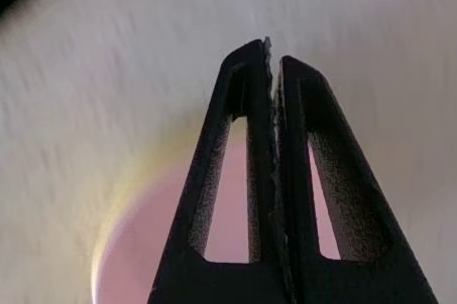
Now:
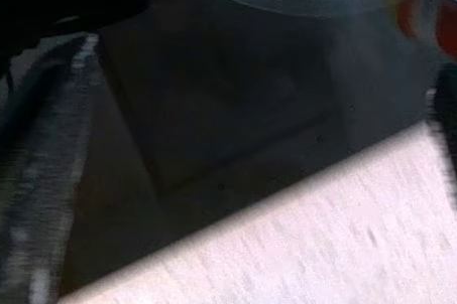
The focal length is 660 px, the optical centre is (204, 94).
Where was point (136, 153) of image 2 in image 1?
out of view
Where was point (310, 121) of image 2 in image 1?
out of view
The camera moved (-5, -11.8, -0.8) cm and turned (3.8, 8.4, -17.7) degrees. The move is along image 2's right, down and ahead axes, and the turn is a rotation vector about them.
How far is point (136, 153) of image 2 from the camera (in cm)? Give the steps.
In image 1: out of view, so can't triangulate
Estimated depth ≈ 23.0 cm
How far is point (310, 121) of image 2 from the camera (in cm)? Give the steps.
In image 1: out of view, so can't triangulate
Estimated depth ≈ 24.7 cm
